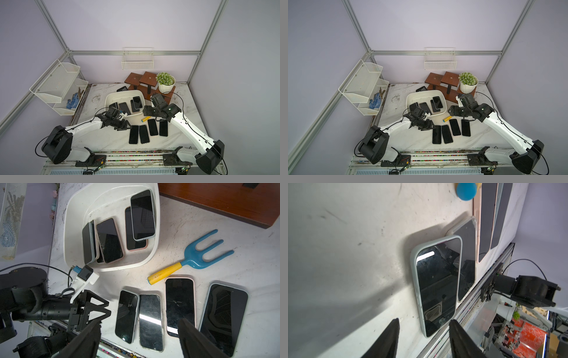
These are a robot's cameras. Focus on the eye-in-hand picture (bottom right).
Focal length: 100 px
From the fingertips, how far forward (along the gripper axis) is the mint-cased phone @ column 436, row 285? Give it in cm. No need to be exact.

about 5 centimeters

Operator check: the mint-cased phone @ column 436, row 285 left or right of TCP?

right

